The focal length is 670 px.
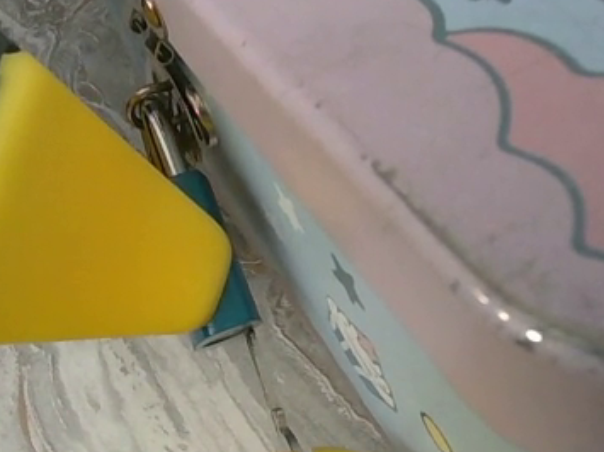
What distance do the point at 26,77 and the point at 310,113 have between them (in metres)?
0.03

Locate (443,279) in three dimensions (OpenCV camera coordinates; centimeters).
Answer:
(1.1, 0.4, 5.0)

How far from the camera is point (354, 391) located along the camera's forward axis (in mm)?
159

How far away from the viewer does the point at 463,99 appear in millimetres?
58

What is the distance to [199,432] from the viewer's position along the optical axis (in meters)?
0.17

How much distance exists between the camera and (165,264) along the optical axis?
88mm

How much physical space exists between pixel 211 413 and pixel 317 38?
12.6cm

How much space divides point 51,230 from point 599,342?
0.195 ft

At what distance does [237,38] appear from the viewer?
0.230 feet

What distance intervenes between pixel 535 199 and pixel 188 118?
6.9 centimetres

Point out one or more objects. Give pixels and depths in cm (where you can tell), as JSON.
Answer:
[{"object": "key", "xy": [283, 427], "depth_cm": 16.2}, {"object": "padlock", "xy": [232, 316], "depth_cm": 9.7}, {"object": "hasp", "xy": [157, 55]}, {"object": "tin box", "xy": [570, 165], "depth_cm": 5.1}]

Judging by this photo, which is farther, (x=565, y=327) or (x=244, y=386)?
(x=244, y=386)

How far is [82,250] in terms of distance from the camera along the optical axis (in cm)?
8.0

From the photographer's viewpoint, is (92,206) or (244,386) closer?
(92,206)

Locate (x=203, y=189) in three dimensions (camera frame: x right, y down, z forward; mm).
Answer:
(-15, -6, 104)

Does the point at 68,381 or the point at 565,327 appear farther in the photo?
the point at 68,381

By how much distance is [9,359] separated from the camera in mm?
202

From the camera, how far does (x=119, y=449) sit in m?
0.17
